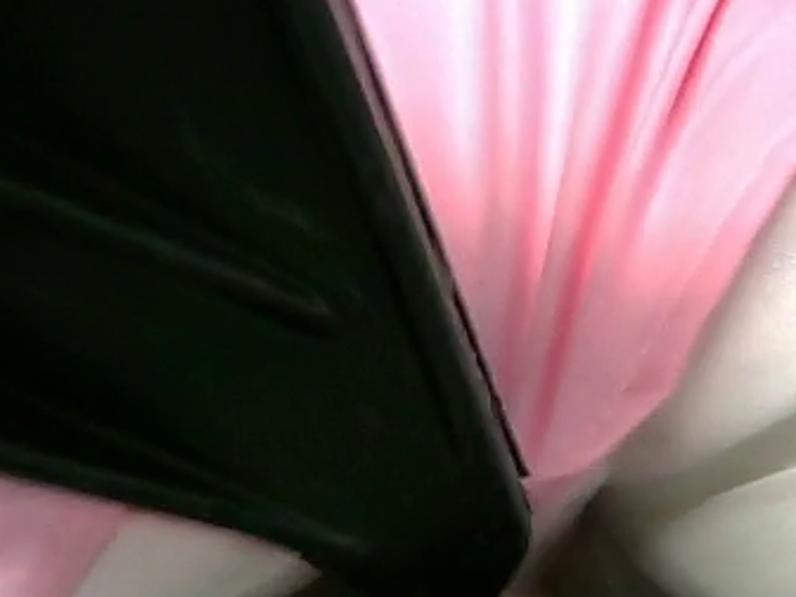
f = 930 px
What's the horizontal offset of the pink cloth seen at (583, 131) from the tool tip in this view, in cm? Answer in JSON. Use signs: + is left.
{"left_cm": -1.4}
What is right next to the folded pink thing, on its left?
A large black object is next to the pink cloth, on its left.
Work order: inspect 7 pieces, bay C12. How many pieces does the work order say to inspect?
The work order says to inspect 7 pieces.
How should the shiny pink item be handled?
Gently, without snagging it
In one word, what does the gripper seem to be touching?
Cloth
